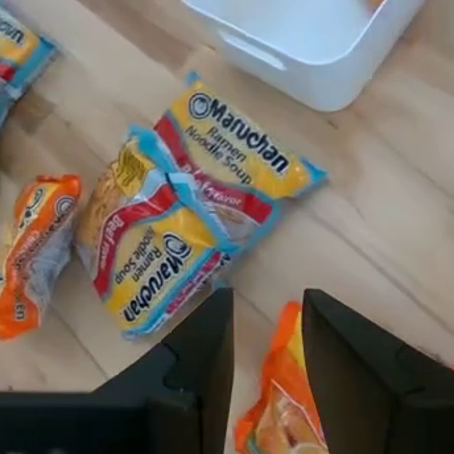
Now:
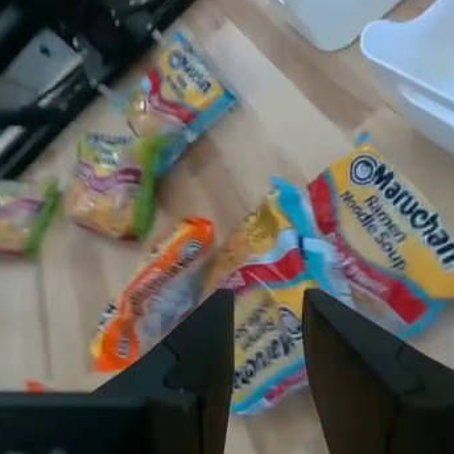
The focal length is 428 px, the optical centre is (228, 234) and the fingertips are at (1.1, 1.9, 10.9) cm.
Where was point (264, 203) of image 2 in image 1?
[126, 150]
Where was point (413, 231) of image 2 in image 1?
[251, 151]
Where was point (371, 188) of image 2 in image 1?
[210, 120]
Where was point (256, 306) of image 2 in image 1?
[140, 240]
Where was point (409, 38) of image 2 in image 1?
out of view
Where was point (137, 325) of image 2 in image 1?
[26, 288]
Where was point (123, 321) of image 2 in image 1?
[13, 288]
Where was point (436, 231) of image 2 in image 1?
[267, 148]
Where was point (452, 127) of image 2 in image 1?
[265, 63]
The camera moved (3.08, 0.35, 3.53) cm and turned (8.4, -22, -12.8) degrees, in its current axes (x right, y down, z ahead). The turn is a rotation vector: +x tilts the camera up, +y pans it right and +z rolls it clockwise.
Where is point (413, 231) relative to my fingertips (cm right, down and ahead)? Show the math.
In image 1: (251, 151)
Lens distortion: small
With the camera's turn undone = (251, 151) rotated by (-8.4, 22, 12.8) degrees = (438, 237)
Parallax in x = 438 − 413 = 25 px
Pixels from centre = 438 − 228 = 210 px
Depth = (focal length × move right − pixels from centre × move ahead) ÷ parallax = (428 × 3.08 − 210 × 3.53) ÷ 25 = (1318.24 − 741.3) ÷ 25 = 576.94 ÷ 25 = 23.1 cm
Right of the camera = (x − centre x) × depth ÷ focal length = (413 − 228) × 23.1 ÷ 428 = 10.0 cm
Down from the camera = (y − centre y) × depth ÷ focal length = (231 − 234) × 23.1 ÷ 428 = -0.2 cm
From the fingertips = (right, down, depth) − fingertips = (10.0, -0.2, 23.1) − (1.1, 1.9, 10.9) = (8.9, -2.1, 12.2) cm
Would the fingertips close on that exact spot? no
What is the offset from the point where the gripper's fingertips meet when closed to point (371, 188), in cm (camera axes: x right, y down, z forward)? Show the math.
In image 1: (210, 120)
Lens distortion: small
With the camera's turn undone = (210, 120) rotated by (-8.4, 22, 12.8) degrees = (398, 198)
Parallax in x = 398 − 371 = 27 px
Pixels from centre = 398 − 228 = 170 px
Depth = (focal length × move right − pixels from centre × move ahead) ÷ parallax = (428 × 3.08 − 170 × 3.53) ÷ 27 = (1318.24 − 600.1) ÷ 27 = 718.14 ÷ 27 = 26.6 cm
Right of the camera = (x − centre x) × depth ÷ focal length = (371 − 228) × 26.6 ÷ 428 = 8.9 cm
Down from the camera = (y − centre y) × depth ÷ focal length = (188 − 234) × 26.6 ÷ 428 = -2.9 cm
From the fingertips = (right, down, depth) − fingertips = (8.9, -2.9, 26.6) − (1.1, 1.9, 10.9) = (7.8, -4.8, 15.7) cm
Would the fingertips close on that exact spot? no
